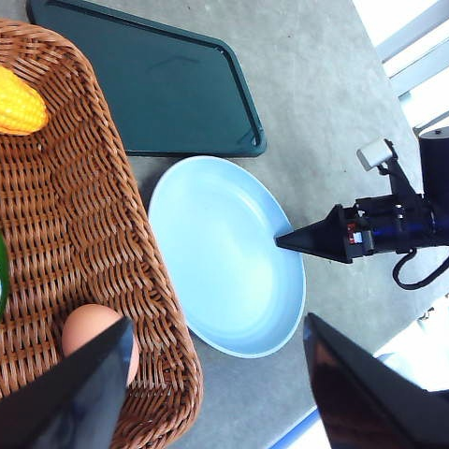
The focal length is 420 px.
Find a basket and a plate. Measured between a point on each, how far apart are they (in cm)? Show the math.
Basket: pixel (57, 186), depth ≈ 32.5 cm
Plate: pixel (217, 220), depth ≈ 44.8 cm
Offset in the image plane ≈ 12.2 cm
Depth offset = 44.8 - 32.5 = 12.3 cm
Total distance = √(offset in the image plane² + depth offset²) = √(12.2² + 12.3²) = 17.3 cm
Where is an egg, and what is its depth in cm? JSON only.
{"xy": [88, 320], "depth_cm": 27.5}
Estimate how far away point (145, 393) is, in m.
0.291
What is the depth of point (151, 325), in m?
0.296
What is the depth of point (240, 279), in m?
0.440
